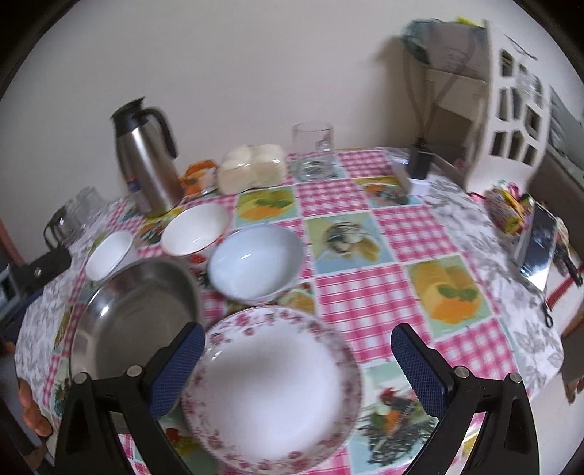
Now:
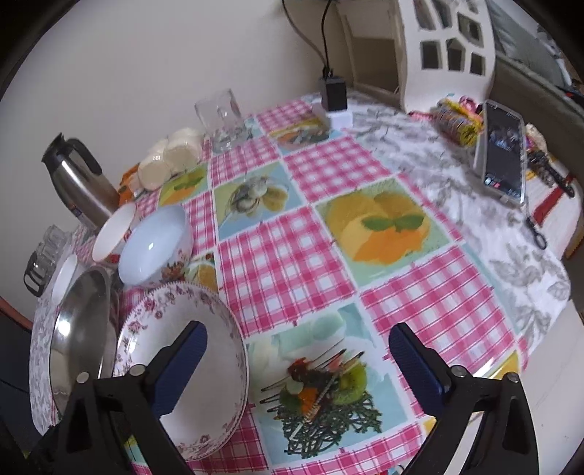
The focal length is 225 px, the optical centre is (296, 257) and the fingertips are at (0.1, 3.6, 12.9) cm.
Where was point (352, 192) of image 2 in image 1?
[431, 260]
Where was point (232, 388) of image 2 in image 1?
[332, 409]
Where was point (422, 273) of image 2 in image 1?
[473, 334]
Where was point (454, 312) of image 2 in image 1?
[489, 364]
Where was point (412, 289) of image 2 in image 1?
[466, 345]
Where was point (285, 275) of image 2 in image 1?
[381, 319]
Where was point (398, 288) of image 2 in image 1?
[458, 342]
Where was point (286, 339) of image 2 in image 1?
[380, 372]
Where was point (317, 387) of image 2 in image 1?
[401, 410]
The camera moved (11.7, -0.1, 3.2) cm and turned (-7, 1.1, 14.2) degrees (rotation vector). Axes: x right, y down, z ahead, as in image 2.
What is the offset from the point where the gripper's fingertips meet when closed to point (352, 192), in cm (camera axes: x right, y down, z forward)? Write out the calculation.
Same point in image 1: (431, 260)
Lens distortion: too large to triangulate
Estimated depth ≈ 25.9 cm
Right of the camera ≈ 6.8 cm
Down from the camera ≈ -7.9 cm
From the fingertips = (right, down, depth) − fingertips = (6.8, -7.9, 25.9) − (0.1, 3.6, 12.9) = (6.7, -11.5, 13.0) cm
Between the fingers? no
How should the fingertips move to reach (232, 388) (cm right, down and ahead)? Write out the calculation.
Same point in image 1: (332, 409)
Lens distortion: too large to triangulate
Estimated depth ≈ 16.2 cm
Right of the camera ≈ -5.4 cm
Down from the camera ≈ 11.1 cm
From the fingertips = (right, down, depth) − fingertips = (-5.4, 11.1, 16.2) − (0.1, 3.6, 12.9) = (-5.5, 7.5, 3.3) cm
Between the fingers? no
